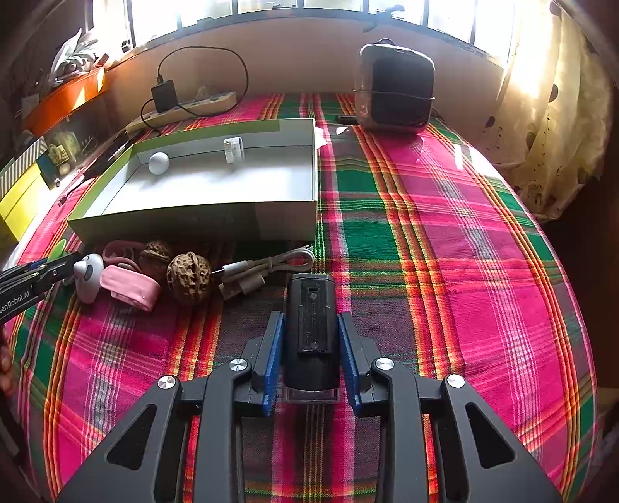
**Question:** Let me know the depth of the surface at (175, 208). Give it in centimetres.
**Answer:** Approx. 13.7 centimetres

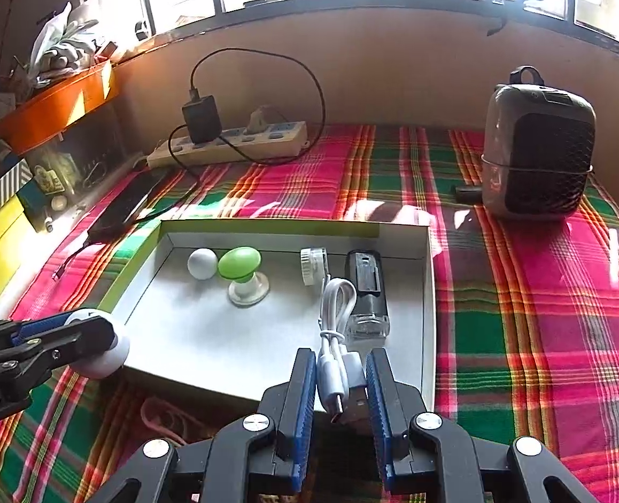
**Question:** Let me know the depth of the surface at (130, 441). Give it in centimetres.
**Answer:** Approx. 17.0 centimetres

